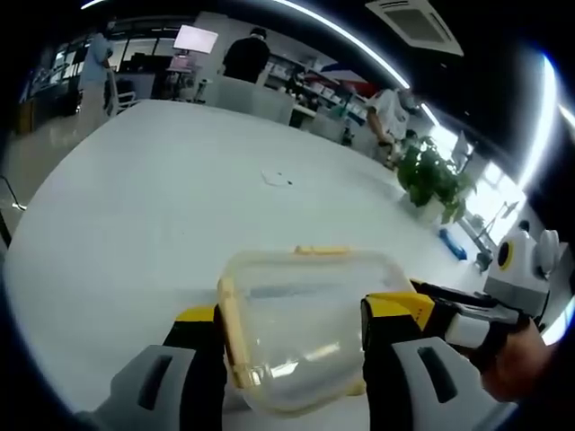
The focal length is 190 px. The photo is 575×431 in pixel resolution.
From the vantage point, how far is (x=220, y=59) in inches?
114.25

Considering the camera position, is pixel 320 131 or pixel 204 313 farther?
pixel 320 131

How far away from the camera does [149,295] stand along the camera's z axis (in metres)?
0.122

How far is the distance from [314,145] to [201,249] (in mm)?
685

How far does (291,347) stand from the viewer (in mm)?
138

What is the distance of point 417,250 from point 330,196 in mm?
273

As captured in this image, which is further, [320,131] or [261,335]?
[320,131]

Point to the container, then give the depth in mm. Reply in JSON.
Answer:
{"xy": [301, 328], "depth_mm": 154}

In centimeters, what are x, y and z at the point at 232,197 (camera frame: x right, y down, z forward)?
(-9.3, -2.7, 27.9)

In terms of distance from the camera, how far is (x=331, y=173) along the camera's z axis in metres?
0.561

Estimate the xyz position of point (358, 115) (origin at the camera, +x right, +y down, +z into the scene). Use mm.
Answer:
(1595, -2410, 3978)

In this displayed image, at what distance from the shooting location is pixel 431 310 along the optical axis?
0.088 meters

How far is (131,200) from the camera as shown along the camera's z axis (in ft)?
0.602

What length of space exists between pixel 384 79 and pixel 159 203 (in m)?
5.974

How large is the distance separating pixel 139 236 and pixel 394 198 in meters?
0.770

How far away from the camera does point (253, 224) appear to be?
0.253m

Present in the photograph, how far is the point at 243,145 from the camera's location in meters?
0.458

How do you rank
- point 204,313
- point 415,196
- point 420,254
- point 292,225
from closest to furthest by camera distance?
point 204,313 < point 292,225 < point 420,254 < point 415,196
